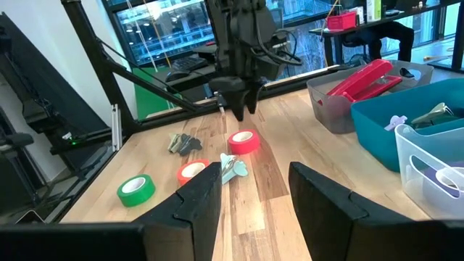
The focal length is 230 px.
| the red tape roll at 243,140 forward distance from tips along the gripper's axis | 13.9 inches |
